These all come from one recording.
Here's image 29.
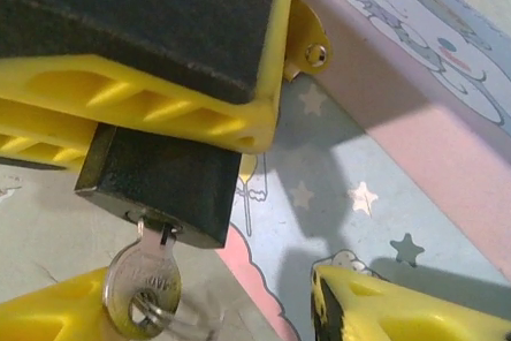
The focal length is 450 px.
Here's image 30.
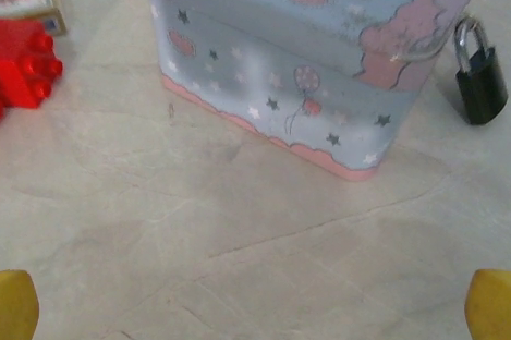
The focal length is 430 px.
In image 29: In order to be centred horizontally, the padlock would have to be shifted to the right.
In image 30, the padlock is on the right.
